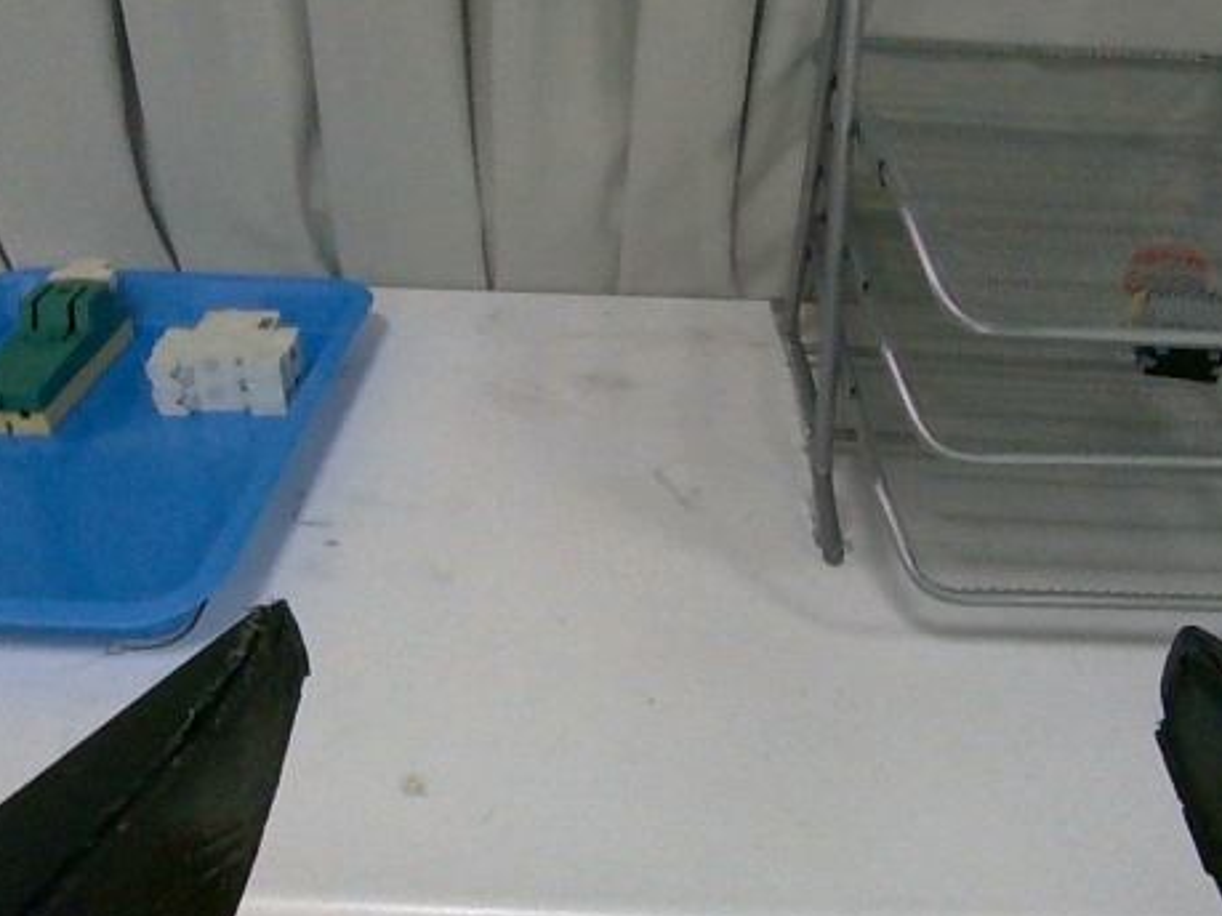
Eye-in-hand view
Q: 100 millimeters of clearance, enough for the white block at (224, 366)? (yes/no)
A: yes
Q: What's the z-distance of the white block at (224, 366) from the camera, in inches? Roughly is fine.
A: It's roughly 23 inches from the lens.
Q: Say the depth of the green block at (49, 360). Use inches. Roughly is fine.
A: It's roughly 24 inches from the lens.
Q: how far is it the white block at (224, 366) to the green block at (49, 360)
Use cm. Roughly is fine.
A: The distance is about 10 centimeters.
